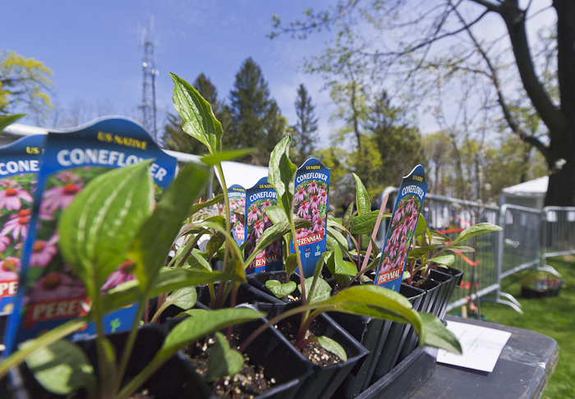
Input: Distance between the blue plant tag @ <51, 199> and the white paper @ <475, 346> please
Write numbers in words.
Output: forty-eight centimetres
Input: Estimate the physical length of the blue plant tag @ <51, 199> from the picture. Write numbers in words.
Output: twelve centimetres
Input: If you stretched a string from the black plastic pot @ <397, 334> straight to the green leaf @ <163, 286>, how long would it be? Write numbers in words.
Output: twenty-three centimetres
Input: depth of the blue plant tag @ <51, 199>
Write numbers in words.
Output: eighteen centimetres
